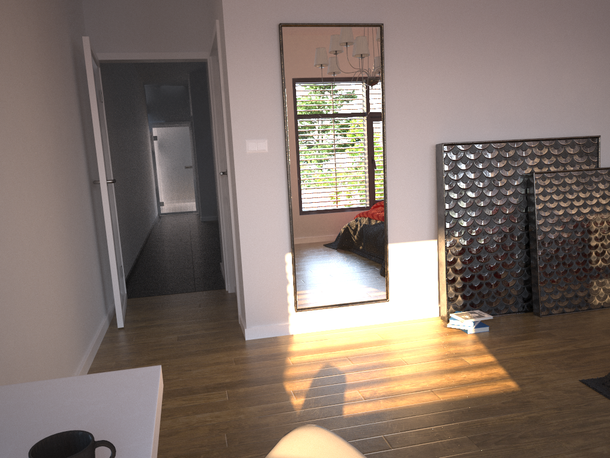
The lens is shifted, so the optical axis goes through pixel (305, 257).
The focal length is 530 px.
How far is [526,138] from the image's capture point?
3790 mm

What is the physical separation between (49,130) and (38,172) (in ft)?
1.33

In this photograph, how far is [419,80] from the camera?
3541 mm

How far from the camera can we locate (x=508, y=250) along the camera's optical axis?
377 centimetres

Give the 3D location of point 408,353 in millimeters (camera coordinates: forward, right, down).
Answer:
(3194, 626, 576)

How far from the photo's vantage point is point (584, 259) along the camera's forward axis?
3789 millimetres

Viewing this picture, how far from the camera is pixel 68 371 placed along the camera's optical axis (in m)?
2.78

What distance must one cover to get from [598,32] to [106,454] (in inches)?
168

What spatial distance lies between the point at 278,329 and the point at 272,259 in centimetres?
49

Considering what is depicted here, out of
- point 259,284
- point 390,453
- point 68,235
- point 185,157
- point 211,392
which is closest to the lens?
point 390,453

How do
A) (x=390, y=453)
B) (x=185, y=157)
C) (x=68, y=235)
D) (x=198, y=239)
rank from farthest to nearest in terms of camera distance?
(x=185, y=157) → (x=198, y=239) → (x=68, y=235) → (x=390, y=453)

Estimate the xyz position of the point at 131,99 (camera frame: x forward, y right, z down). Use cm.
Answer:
(803, -264, -241)

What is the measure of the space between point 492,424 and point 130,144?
6.27m

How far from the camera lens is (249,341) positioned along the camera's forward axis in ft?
11.6

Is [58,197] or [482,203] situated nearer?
[58,197]

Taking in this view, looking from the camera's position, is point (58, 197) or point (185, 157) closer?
point (58, 197)

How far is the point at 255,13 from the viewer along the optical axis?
128 inches

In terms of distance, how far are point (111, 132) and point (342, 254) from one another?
3.08 meters

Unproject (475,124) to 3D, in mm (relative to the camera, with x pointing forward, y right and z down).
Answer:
(3683, 1192, -933)

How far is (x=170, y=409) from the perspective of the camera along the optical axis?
2.62 meters

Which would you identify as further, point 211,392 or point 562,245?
point 562,245

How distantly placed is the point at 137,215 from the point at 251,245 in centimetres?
431

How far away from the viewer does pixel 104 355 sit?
3.42 m
